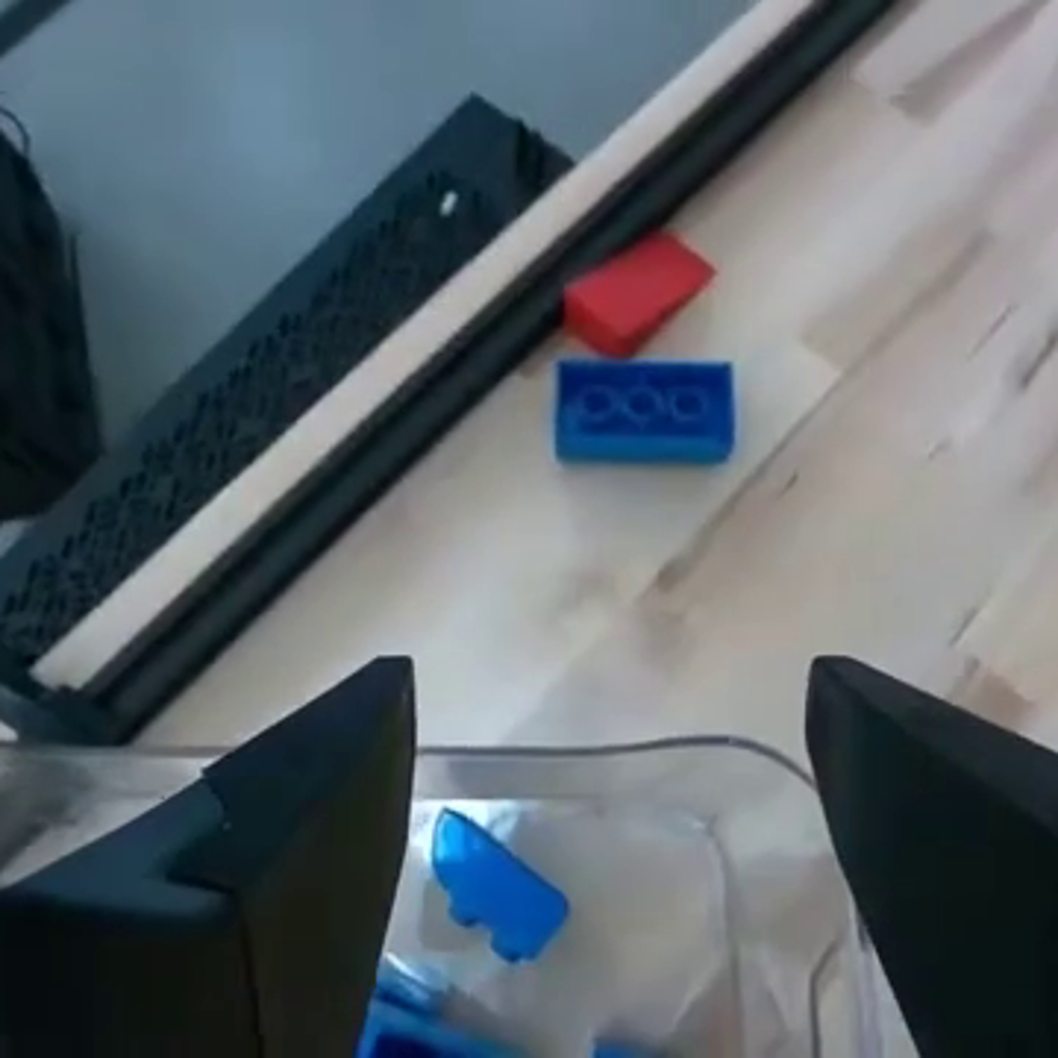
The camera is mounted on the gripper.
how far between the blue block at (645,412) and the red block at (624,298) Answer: I'd say 4.5 cm.
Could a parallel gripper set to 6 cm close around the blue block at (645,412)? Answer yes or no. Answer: Yes.
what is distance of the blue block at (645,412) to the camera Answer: Estimated at 35.1 cm.
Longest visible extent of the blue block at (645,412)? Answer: close to 6.4 cm
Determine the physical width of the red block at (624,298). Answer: It's about 3.2 cm across.
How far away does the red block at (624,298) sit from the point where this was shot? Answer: Roughly 35.8 cm.
